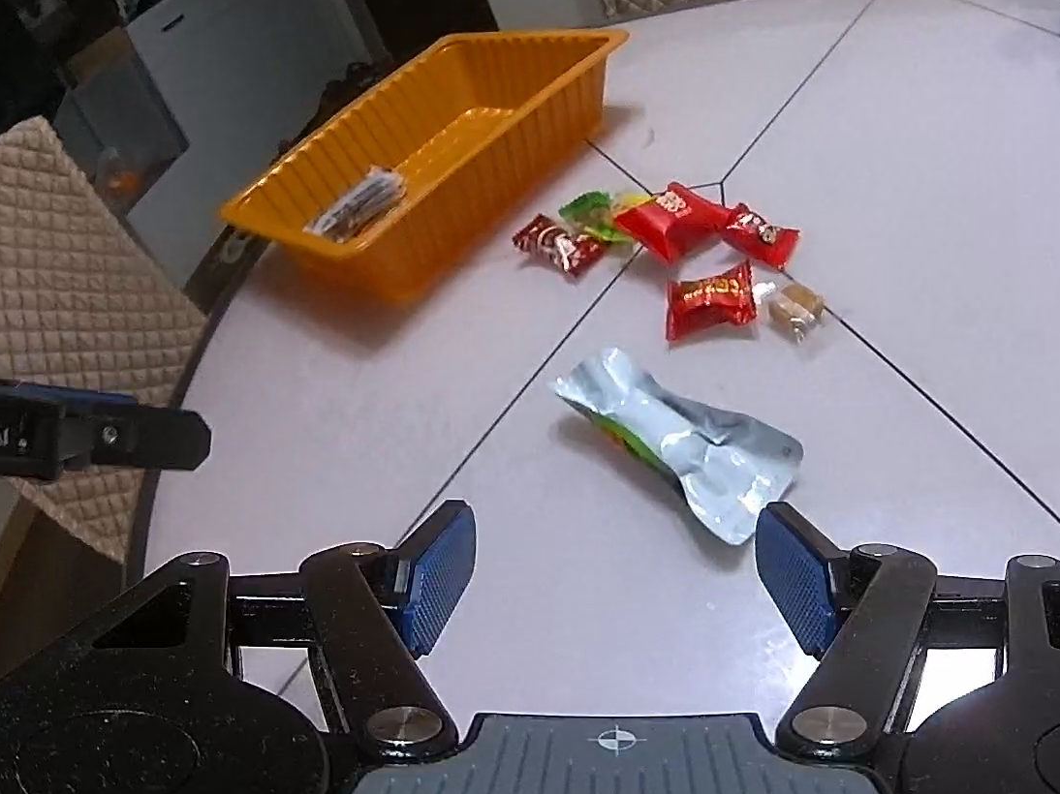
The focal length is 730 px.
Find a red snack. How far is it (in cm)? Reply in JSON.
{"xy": [722, 299], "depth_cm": 34.4}
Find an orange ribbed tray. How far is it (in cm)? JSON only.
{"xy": [496, 90], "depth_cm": 60.3}
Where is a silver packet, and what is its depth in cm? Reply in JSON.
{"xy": [727, 461], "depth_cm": 28.6}
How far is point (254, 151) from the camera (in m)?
2.397
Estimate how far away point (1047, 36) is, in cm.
48.6
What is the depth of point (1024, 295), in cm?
31.5
